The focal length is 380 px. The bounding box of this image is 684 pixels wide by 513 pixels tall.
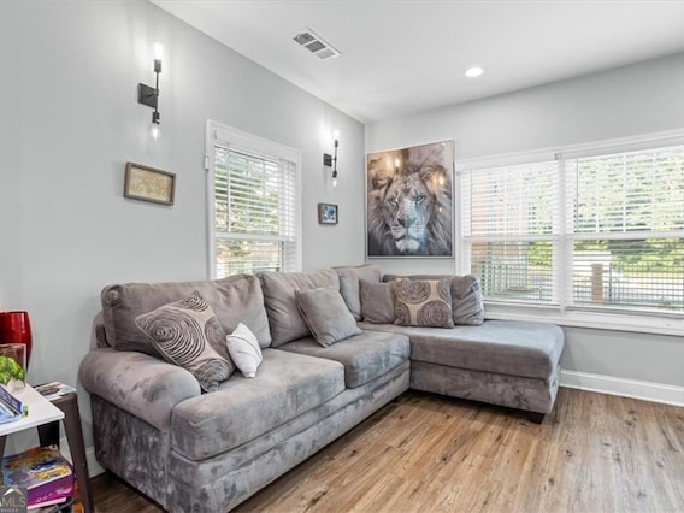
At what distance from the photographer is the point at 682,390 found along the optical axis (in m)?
2.96

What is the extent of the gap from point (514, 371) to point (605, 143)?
2.08 metres

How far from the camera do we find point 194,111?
8.51ft

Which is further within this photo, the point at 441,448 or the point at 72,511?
the point at 441,448

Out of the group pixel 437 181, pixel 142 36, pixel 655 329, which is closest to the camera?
pixel 142 36

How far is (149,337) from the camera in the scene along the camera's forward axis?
72.0 inches

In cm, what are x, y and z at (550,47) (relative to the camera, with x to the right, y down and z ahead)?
(155, -155, 286)

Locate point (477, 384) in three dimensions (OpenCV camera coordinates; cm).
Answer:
(100, 94, 284)

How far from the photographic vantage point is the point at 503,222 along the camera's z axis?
3.76m

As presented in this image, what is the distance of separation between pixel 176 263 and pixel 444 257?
2.65 meters

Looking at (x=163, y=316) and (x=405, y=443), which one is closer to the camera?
(x=163, y=316)

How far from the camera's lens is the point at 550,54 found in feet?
9.74

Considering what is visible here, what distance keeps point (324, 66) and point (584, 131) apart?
7.51 feet

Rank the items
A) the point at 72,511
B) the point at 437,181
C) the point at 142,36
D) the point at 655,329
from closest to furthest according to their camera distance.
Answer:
the point at 72,511, the point at 142,36, the point at 655,329, the point at 437,181

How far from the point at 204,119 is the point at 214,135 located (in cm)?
12

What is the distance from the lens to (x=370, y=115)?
4232mm

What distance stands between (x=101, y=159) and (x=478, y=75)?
295 centimetres

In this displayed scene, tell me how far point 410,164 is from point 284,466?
3.24m

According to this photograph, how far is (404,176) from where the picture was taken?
13.9 ft

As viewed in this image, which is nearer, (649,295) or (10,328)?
(10,328)

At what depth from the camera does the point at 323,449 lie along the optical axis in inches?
90.9

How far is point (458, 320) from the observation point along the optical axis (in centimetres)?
342

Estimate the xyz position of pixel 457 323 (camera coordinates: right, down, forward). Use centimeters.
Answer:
(102, 59, 342)
